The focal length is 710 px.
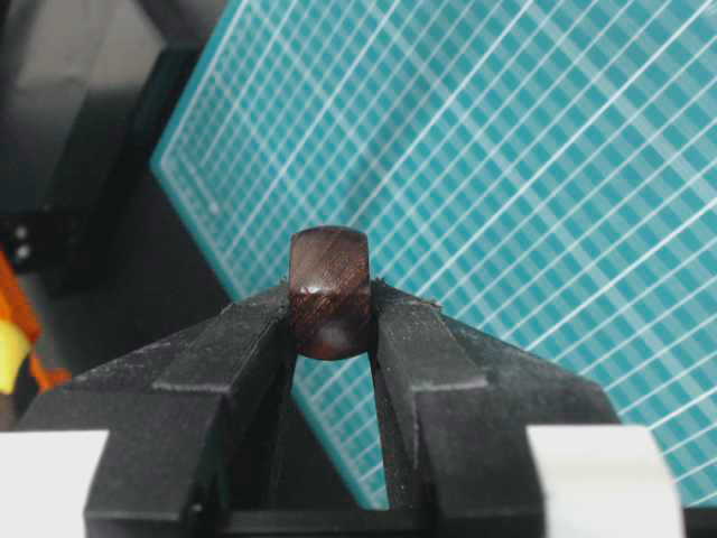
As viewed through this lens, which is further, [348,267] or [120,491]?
[348,267]

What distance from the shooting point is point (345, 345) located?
0.436 ft

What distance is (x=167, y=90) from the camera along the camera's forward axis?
1.433 feet

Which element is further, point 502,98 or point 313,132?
point 313,132

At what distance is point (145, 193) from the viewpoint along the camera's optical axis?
0.489 meters

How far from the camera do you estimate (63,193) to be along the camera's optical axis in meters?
0.510

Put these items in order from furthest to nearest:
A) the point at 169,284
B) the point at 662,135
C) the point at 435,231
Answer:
the point at 169,284
the point at 435,231
the point at 662,135

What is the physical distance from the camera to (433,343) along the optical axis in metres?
0.108

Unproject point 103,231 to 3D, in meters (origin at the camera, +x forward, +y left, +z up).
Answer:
(0.532, 0.180, 0.025)

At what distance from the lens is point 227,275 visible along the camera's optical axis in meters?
0.436

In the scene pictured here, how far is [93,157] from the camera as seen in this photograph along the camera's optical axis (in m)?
0.479

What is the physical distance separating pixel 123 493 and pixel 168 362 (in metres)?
0.035

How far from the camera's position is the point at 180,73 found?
431mm

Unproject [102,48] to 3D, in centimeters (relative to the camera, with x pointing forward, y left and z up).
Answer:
(45.5, 15.5, 13.8)

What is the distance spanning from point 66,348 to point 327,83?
15.22 inches

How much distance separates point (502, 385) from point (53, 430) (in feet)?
0.175

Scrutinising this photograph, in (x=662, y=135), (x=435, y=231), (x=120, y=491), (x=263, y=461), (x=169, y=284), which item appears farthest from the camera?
(x=169, y=284)

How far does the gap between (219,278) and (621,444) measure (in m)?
0.385

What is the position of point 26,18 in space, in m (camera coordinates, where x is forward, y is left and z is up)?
(0.563, 0.254, 0.196)

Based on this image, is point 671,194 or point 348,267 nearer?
point 348,267

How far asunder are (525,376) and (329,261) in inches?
1.77

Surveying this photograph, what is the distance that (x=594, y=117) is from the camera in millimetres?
265
